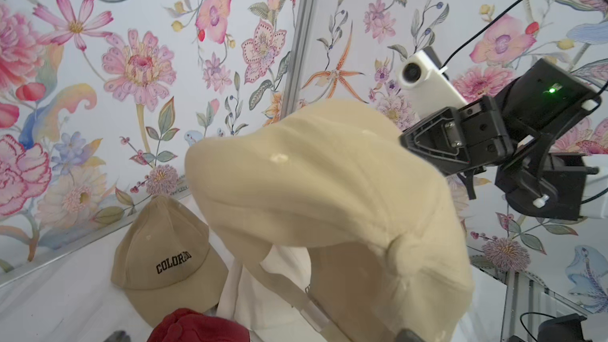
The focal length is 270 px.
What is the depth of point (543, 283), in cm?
64.3
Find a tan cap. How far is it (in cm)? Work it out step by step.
Position in the image: (169, 269)
Edges: (133, 222), (206, 309)
Apparent span = √((206 - 133)² + (309 - 222)²) = 114 px
Real span ≈ 19.7 cm
Distance from the camera = focal length · real span / apparent span = 270 · 19.7 / 114 = 46.7 cm
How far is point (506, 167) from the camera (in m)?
0.297
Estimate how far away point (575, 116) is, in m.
0.244
